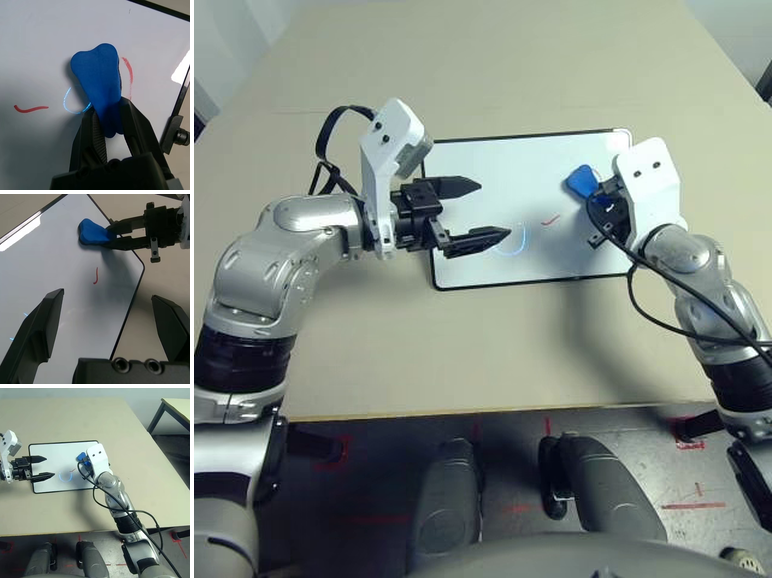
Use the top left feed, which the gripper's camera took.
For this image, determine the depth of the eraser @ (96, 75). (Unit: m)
~0.131m
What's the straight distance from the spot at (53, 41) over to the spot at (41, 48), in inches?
~0.6in
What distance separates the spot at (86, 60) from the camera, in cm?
~13.2cm
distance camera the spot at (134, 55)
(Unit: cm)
~16.1cm
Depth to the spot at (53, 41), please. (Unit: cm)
~16.1cm
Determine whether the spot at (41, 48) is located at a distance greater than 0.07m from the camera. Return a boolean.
true
